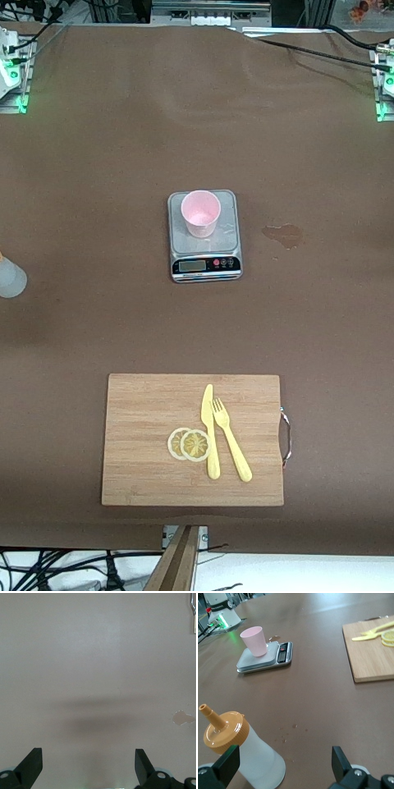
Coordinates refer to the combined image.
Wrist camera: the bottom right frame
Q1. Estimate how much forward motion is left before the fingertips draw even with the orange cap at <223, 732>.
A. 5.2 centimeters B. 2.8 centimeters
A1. B.

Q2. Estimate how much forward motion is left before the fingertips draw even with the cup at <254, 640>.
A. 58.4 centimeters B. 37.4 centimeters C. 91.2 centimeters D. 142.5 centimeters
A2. B.

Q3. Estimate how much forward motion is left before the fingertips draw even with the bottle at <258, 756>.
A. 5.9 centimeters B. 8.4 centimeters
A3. A.

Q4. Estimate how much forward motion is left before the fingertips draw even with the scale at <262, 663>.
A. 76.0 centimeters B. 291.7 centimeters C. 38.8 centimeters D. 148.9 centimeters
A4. C.

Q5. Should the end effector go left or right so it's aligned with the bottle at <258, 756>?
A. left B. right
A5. A.

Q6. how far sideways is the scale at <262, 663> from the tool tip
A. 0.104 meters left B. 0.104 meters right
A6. A.

